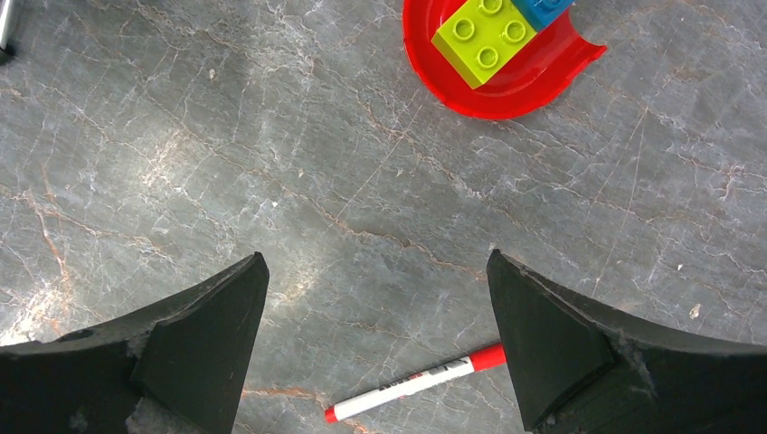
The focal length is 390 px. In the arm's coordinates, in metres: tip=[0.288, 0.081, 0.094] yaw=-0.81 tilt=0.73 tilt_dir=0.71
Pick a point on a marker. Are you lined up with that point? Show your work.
Marker: at (488, 357)
Going straight down, the gripper lands at: (372, 223)
Offset right in the picture ≈ 0.073 m
Offset up in the picture ≈ -0.085 m
Picture right, in the arm's axes = (cos(yaw), sin(yaw)) = (cos(-0.81), sin(-0.81)) = (0.689, -0.724)
Picture up, in the arm's axes = (-sin(yaw), cos(yaw)) = (0.724, 0.689)
Move = offset right × picture right + offset up × picture up = 0.073 × (0.689, -0.724) + (-0.085) × (0.724, 0.689) = (-0.011, -0.111) m
New position = tip + move = (0.288, 0.081) + (-0.011, -0.111) = (0.277, -0.030) m
Distance to move = √((-0.011)² + (-0.111)²) = 0.112 m
Lined up (within 0.02 m)? 0.112 ≥ 0.02, so no
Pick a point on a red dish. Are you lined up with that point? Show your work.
Red dish: at (539, 72)
Going straight down, the gripper lands at: (372, 223)
Offset right in the picture ≈ 0.085 m
Offset up in the picture ≈ 0.082 m
Picture right, in the arm's axes = (cos(yaw), sin(yaw)) = (cos(-0.81), sin(-0.81)) = (0.689, -0.724)
Picture up, in the arm's axes = (-sin(yaw), cos(yaw)) = (0.724, 0.689)
Move = offset right × picture right + offset up × picture up = 0.085 × (0.689, -0.724) + 0.082 × (0.724, 0.689) = (0.118, -0.005) m
New position = tip + move = (0.288, 0.081) + (0.118, -0.005) = (0.406, 0.076) m
Distance to move = √(0.118² + (-0.005)²) = 0.118 m
Lined up (within 0.02 m)? 0.118 ≥ 0.02, so no
